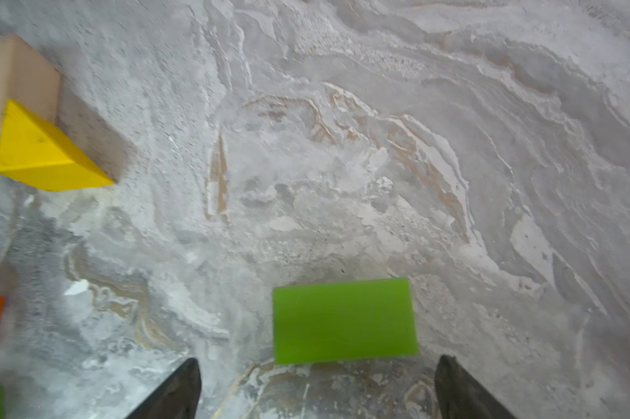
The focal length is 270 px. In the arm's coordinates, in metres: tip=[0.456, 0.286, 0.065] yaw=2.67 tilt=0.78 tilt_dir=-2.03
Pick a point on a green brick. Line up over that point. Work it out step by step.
Green brick: pixel (344, 319)
Where the gripper would land: (322, 364)
Error right in the image ≈ 0.009 m
Error up in the image ≈ 0.016 m
Image right, in the arm's axes = (cos(yaw), sin(yaw)) = (cos(2.67), sin(2.67)) = (-0.891, 0.454)
Image up, in the arm's axes = (-sin(yaw), cos(yaw)) = (-0.454, -0.891)
Move = error right · image right + error up · image up = 0.009 · (-0.891, 0.454) + 0.016 · (-0.454, -0.891) = (-0.015, -0.010) m
Target = tip + move = (0.456, 0.286) + (-0.015, -0.010) = (0.441, 0.276) m
Length of the move = √((-0.015)² + (-0.010)²) = 0.018 m
Lined up to begin with (within 0.02 m)? 0.018 < 0.02, so yes
